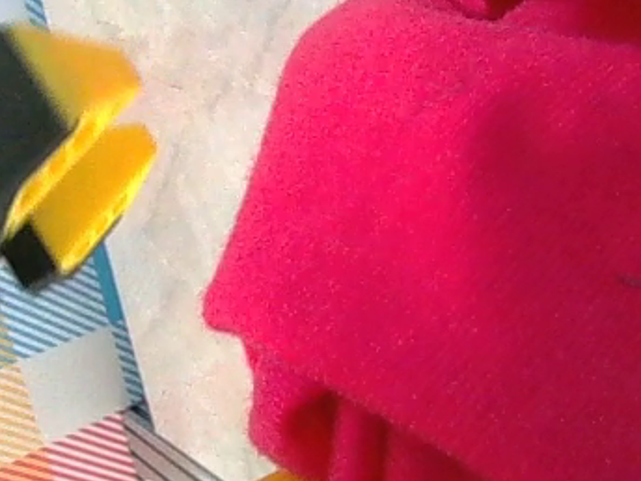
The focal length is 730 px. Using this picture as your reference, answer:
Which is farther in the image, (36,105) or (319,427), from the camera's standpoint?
(36,105)

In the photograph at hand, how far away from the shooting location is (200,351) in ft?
1.78

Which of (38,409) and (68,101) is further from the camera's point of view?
(38,409)

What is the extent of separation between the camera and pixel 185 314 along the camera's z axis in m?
0.54

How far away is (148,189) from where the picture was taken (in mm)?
522

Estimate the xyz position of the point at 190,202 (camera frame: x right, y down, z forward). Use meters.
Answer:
(-0.082, -0.025, 0.477)

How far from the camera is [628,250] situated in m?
0.06

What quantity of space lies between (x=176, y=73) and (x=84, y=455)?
44.1 centimetres

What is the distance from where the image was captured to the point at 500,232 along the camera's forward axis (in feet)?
0.20

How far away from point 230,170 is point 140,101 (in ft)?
0.35

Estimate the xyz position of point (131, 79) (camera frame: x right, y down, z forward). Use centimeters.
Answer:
(-6.0, -5.2, 23.6)

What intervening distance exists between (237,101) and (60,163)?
0.607 feet

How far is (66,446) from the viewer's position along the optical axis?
0.71 meters

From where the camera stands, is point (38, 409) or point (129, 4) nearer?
point (129, 4)

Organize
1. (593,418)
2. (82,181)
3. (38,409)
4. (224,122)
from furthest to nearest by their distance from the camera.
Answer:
(38,409)
(224,122)
(82,181)
(593,418)

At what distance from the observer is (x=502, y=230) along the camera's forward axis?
0.06m

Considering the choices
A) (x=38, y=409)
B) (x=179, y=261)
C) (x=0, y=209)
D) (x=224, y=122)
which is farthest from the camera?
(x=38, y=409)

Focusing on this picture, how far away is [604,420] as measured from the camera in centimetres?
5.7

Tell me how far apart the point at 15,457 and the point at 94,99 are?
56.2cm

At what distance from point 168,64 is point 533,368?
0.41m

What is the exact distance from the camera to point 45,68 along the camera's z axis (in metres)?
0.21

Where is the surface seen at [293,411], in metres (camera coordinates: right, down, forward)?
(-0.003, 0.017, 0.076)
